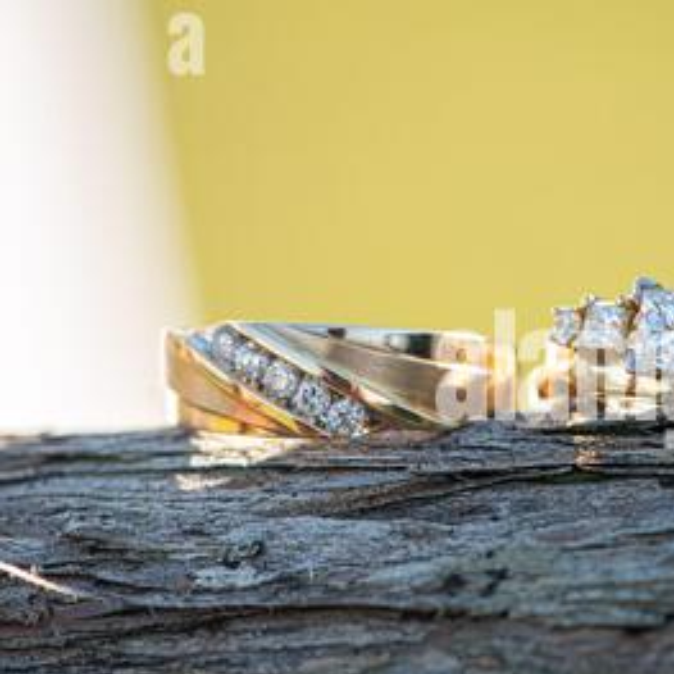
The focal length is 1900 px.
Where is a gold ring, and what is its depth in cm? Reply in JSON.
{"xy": [326, 378], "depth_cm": 12.1}
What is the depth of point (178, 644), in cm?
10.4
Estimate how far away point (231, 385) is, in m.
0.12
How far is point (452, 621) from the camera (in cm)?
10.1
